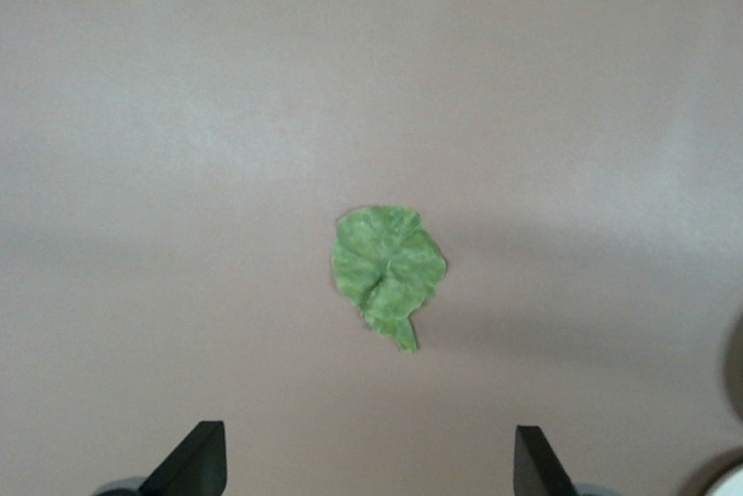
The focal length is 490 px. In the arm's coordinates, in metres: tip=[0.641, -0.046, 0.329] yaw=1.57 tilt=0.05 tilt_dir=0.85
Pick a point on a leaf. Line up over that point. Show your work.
Leaf: pixel (388, 264)
Where the gripper would land: (379, 286)
Gap right in the image: about 0.010 m
Gap up in the image: about 0.022 m
Image right, in the arm's axes = (cos(yaw), sin(yaw)) = (cos(1.57), sin(1.57)) = (0.001, 1.000)
Image up, in the arm's axes = (-sin(yaw), cos(yaw)) = (-1.000, 0.001)
Move = gap right * image right + gap up * image up = 0.010 * (0.001, 1.000) + 0.022 * (-1.000, 0.001) = (-0.022, 0.010) m
Target = tip + move = (0.641, -0.046) + (-0.022, 0.010) = (0.619, -0.036) m
Length of the move = sqrt((-0.022)^2 + 0.010^2) = 0.024 m
Already lined up (within 0.02 m)? 0.024 >= 0.02, so no
